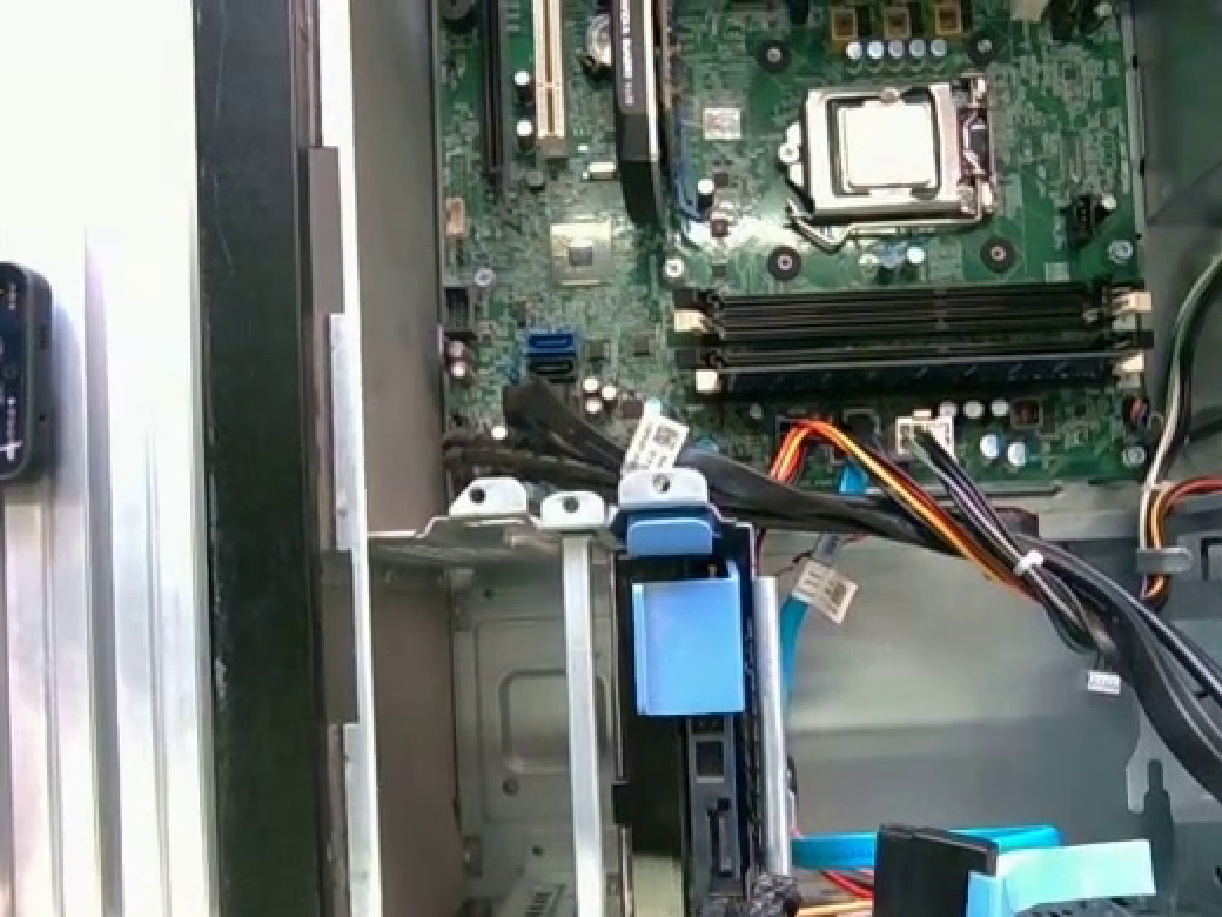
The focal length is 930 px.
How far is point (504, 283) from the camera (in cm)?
32.5
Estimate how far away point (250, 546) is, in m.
0.164
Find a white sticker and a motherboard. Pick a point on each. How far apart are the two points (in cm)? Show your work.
White sticker: pixel (823, 586), depth: about 28.8 cm
Motherboard: pixel (736, 217), depth: about 32.6 cm
Difference across the image: about 13.1 cm
Depth difference = 32.6 - 28.8 = 3.8 cm
Distance = sqrt(difference across the image^2 + depth difference^2) = sqrt(13.1^2 + 3.8^2) = 13.6 cm
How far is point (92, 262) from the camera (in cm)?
34.2
